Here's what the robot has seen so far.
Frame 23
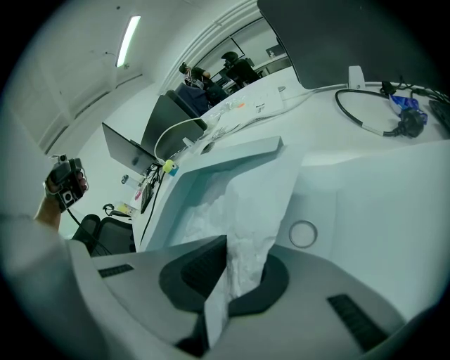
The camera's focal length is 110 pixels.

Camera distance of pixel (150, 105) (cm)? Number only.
238.6
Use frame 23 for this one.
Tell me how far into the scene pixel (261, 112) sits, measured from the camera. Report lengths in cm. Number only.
25.1
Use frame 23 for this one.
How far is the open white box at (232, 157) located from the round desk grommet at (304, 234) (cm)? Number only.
11.8
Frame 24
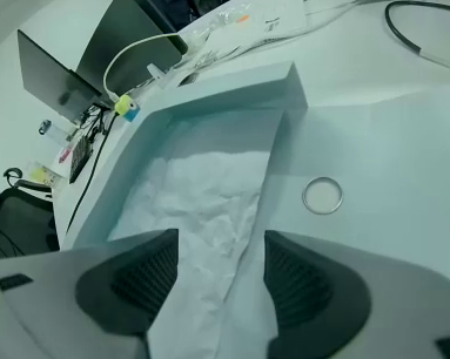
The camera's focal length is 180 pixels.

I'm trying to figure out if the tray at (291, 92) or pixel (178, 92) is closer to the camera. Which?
tray at (291, 92)
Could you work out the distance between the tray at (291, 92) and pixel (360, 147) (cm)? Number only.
7.1
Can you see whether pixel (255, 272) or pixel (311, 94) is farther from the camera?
pixel (311, 94)
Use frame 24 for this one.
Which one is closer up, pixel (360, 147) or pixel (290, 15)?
pixel (360, 147)
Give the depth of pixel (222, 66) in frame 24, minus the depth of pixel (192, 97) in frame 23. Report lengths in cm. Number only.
-66.1
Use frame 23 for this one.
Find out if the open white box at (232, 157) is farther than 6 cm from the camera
yes
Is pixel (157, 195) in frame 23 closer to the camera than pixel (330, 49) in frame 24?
no
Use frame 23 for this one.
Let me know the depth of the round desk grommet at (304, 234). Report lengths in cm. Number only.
8.8
